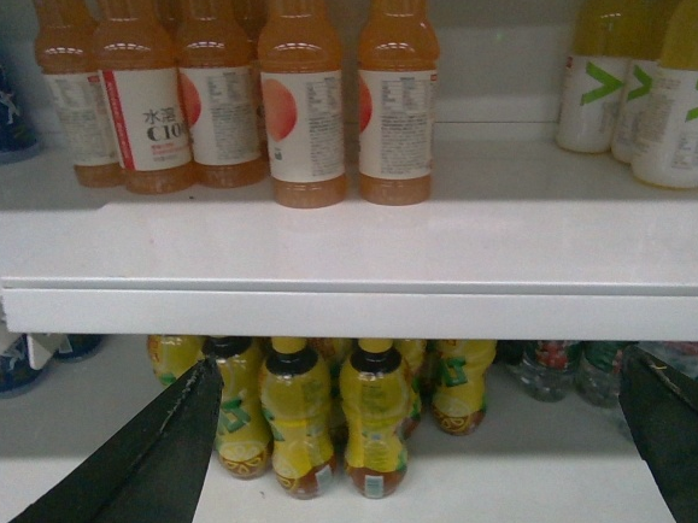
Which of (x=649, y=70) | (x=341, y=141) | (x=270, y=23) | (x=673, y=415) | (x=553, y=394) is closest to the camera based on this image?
(x=673, y=415)

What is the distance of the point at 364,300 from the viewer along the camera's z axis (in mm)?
296

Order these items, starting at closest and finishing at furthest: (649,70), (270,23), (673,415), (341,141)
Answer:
(673,415) < (270,23) < (341,141) < (649,70)

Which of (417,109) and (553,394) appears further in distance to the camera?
(553,394)

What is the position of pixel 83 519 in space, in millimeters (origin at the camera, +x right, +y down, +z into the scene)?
(-33, 33, 62)

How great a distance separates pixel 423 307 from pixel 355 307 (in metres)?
0.042

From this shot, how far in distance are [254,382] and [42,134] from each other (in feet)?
1.353

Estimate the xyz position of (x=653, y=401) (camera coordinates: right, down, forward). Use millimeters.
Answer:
(57, 26, 87)

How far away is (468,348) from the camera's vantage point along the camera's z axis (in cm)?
49.2

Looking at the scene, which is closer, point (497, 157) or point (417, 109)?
point (417, 109)

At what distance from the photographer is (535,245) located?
0.339 meters

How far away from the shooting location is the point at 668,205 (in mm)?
393

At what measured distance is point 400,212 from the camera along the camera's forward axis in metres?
0.393

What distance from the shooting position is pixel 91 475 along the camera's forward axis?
0.228 feet

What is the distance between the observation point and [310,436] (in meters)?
0.459

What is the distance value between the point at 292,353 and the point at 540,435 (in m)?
0.332

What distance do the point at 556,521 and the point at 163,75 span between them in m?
0.554

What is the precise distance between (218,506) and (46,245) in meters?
0.309

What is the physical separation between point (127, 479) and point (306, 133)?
330 mm

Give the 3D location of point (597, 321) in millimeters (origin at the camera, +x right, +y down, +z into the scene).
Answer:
(154, 37, 292)

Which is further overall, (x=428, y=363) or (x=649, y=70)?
(x=428, y=363)

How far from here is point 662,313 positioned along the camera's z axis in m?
0.287

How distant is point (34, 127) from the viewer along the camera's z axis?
23.57 inches
